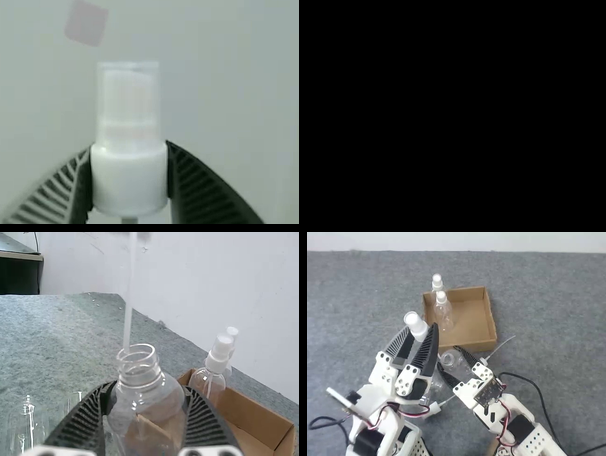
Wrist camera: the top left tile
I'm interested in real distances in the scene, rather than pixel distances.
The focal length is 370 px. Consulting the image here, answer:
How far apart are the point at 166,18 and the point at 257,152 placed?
14.49 inches

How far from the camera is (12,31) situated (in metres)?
0.495

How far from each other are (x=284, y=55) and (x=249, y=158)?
0.765 feet

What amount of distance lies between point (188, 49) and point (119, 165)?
564 mm

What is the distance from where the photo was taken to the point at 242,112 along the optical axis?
29.93 inches

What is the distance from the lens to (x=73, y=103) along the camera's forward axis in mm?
561

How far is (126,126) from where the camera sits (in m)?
0.117

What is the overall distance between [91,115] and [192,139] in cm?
21.5

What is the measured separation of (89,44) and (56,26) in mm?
58

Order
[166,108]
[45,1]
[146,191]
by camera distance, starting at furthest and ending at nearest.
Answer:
1. [166,108]
2. [45,1]
3. [146,191]

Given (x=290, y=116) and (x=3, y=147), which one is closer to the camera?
(x=3, y=147)

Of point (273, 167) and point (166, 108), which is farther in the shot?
point (273, 167)

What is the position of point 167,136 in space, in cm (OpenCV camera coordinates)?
(3.2, 4.4, 66.8)

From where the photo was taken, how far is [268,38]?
2.487 feet

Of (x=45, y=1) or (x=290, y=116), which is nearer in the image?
(x=45, y=1)

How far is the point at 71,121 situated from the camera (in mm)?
564

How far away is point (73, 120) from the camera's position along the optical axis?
1.856ft

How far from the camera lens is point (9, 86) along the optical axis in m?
0.506

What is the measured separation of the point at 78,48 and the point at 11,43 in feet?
0.314

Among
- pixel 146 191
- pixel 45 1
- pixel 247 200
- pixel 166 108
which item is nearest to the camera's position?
pixel 146 191

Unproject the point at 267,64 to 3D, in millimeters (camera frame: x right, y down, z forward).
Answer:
(246, -100, 773)

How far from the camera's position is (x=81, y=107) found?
569mm

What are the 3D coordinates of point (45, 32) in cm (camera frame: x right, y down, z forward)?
(-14.9, -11.2, 51.8)
